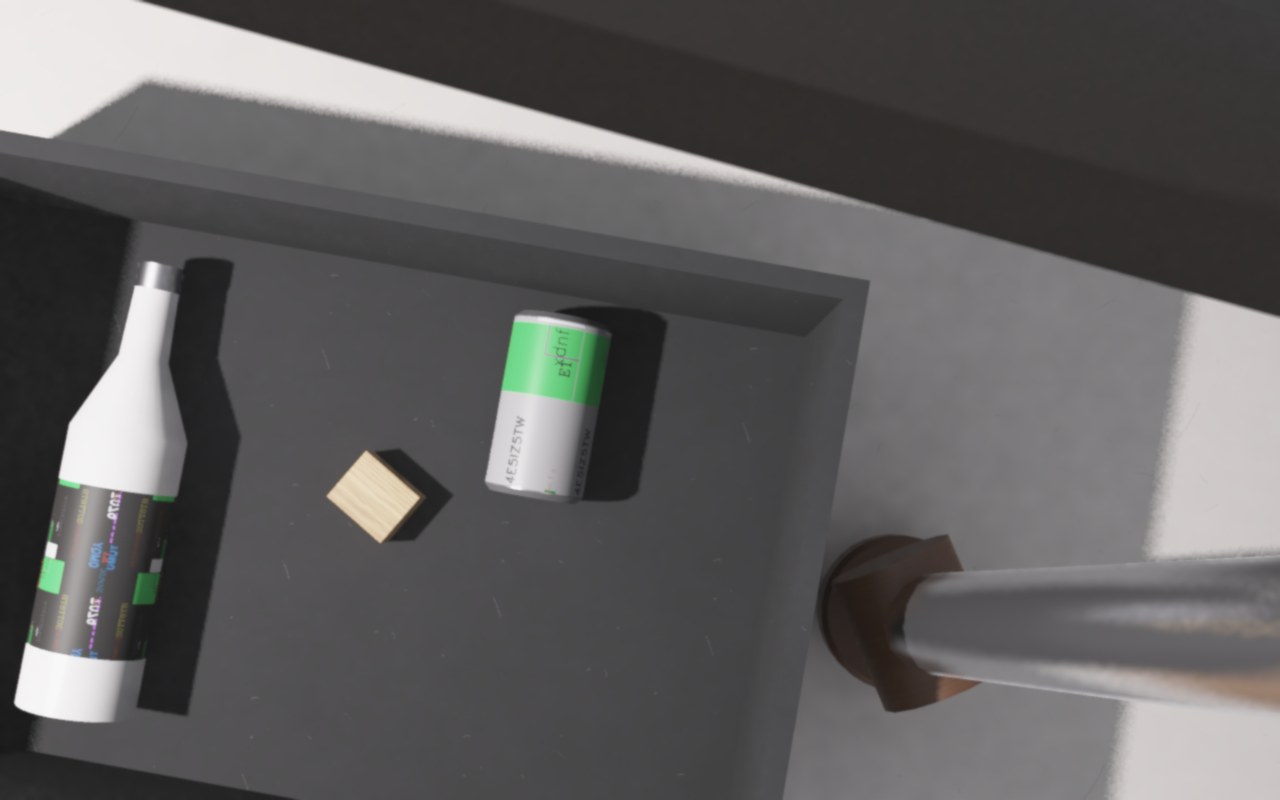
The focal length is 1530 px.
1. depth from camera for the block @ (376, 496)
[A] 1807 millimetres
[B] 3150 millimetres
[C] 1036 millimetres
[D] 594 millimetres
C
2. The surface at (54, 320) — depth?
[A] 632 millimetres
[B] 1073 millimetres
B
3. what depth is the can @ (548, 406) at
[A] 2181 millimetres
[B] 459 millimetres
[C] 4757 millimetres
[D] 1000 millimetres
D
4. Of the surface at (501, 259) and the surface at (1183, 82), which lies nearer to the camera?
[A] the surface at (501, 259)
[B] the surface at (1183, 82)
A
5. What is the depth value of the bottle @ (110, 525)?
[A] 3170 millimetres
[B] 2151 millimetres
[C] 991 millimetres
[D] 1460 millimetres
C
6. For my depth test, please say which of the surface at (658, 275) and the surface at (410, 497) is the farther object.
[A] the surface at (658, 275)
[B] the surface at (410, 497)
B
7. how far away is the surface at (49, 623) from the camera in this shot
[A] 502 millimetres
[B] 989 millimetres
B
